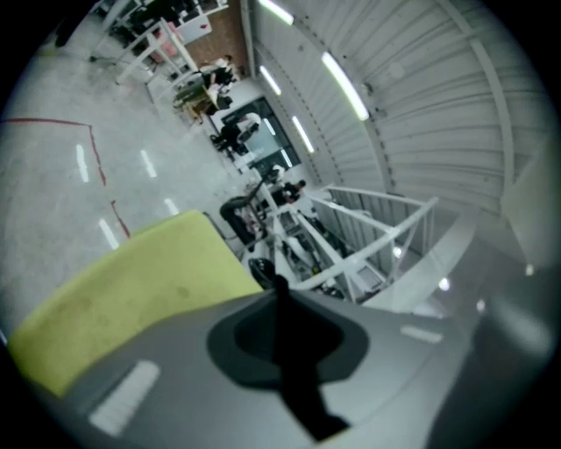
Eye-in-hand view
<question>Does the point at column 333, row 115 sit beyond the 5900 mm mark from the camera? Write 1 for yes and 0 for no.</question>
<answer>0</answer>
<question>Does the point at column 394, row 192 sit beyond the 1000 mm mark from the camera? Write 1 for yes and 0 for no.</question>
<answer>1</answer>
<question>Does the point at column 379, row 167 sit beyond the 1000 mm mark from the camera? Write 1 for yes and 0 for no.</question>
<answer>1</answer>
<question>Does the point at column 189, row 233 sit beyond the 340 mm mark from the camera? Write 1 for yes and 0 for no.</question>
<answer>0</answer>
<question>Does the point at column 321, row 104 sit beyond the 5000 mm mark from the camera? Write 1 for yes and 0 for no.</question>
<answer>0</answer>
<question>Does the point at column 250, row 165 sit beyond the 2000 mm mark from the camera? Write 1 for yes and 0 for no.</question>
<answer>1</answer>
